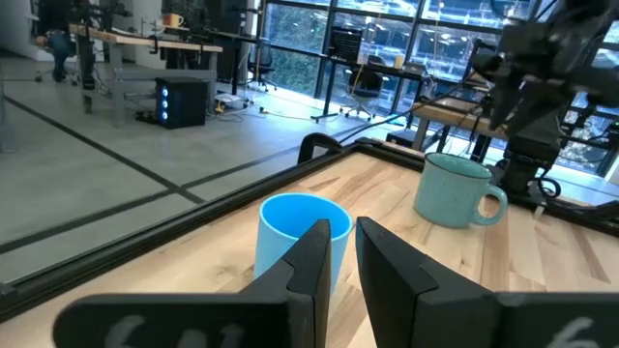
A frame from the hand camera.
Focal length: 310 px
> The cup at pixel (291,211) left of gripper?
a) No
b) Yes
b
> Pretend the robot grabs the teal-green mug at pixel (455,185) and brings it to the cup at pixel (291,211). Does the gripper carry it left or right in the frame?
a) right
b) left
b
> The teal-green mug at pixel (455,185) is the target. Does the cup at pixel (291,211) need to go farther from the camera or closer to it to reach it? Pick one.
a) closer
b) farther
b
